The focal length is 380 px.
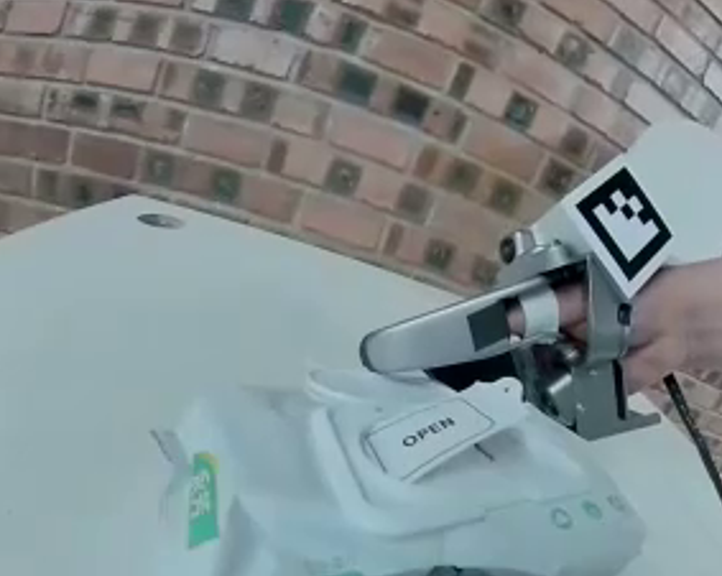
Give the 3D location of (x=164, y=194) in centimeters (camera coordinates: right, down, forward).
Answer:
(-27.3, -13.6, 54.2)

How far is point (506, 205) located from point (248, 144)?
361mm

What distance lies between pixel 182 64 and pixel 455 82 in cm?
35.2

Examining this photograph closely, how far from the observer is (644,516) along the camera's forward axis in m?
0.197

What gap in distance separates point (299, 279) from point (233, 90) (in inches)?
10.98

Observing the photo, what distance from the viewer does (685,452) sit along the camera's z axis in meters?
0.318

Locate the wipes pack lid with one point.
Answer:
(427, 434)

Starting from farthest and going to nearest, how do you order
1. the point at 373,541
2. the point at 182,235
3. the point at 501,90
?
the point at 501,90 > the point at 182,235 > the point at 373,541

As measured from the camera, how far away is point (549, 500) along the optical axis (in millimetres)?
102

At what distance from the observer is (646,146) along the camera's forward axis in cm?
40.5

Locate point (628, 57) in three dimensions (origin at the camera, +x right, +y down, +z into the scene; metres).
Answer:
(0.365, -0.366, 0.465)

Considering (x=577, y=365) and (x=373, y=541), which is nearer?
(x=373, y=541)

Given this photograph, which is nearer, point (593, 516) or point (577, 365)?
point (593, 516)

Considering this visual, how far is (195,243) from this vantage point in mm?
431

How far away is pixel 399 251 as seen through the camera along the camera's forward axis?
568 millimetres

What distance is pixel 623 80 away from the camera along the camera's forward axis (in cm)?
47.6

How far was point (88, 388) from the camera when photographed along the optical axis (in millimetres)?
189

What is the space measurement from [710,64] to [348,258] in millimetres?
664
